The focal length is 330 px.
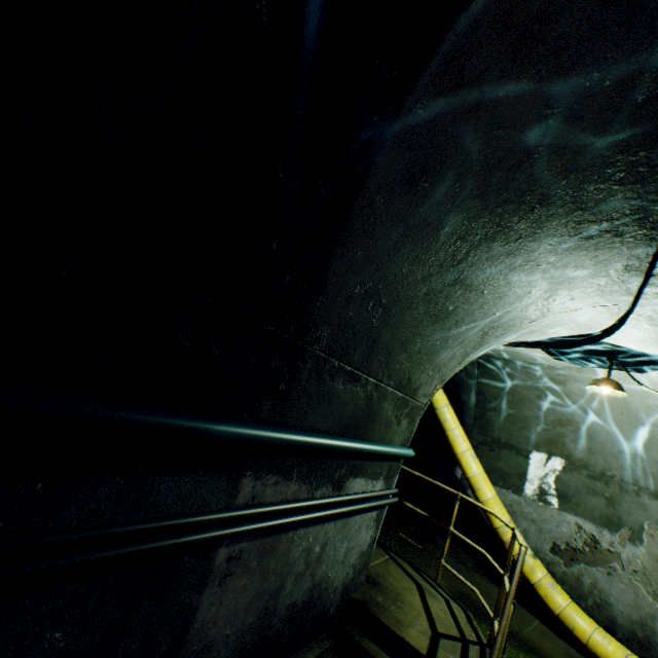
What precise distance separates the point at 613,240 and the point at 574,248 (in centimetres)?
25

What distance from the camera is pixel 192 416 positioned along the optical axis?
1566 millimetres

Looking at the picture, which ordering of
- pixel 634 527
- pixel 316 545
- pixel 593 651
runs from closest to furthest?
pixel 316 545 < pixel 593 651 < pixel 634 527

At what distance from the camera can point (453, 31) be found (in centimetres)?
128

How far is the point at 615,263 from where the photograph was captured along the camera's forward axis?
2803mm

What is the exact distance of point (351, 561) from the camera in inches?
138

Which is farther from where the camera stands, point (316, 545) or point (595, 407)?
point (595, 407)

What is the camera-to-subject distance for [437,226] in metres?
2.14

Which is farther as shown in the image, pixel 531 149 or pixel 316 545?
pixel 316 545

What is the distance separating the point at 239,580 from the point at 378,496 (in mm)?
1789

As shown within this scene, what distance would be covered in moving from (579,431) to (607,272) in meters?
4.89

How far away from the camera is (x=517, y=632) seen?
18.7 ft

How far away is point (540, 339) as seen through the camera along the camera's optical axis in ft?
16.5

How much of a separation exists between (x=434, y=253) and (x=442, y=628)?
4059mm

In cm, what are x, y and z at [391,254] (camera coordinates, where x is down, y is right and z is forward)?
(-49, 41, 216)

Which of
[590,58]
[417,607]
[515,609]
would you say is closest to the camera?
[590,58]

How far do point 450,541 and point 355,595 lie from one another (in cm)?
501

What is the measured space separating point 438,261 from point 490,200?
0.51 metres

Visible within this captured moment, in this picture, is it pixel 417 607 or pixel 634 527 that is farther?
pixel 634 527

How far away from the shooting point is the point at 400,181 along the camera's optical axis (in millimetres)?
1774

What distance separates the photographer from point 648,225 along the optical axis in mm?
2338

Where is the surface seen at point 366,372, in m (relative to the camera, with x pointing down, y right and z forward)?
(0.38, 0.32, 2.84)

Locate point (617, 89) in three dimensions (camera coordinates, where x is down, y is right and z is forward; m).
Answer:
(-1.12, 1.35, 1.54)
